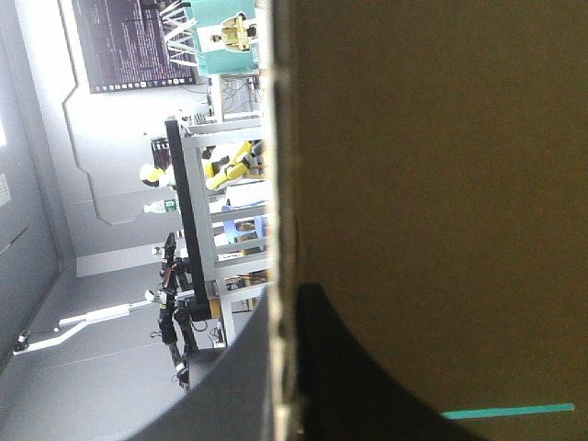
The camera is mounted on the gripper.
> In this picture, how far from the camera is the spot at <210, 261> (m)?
1.919 meters.
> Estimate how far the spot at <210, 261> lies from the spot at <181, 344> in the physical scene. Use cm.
39.4 centimeters.
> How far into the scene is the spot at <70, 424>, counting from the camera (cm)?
341.1 centimeters.
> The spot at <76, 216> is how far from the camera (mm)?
4990 millimeters.
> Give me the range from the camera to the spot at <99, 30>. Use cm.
462.5 centimeters.
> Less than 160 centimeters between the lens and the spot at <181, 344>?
No.
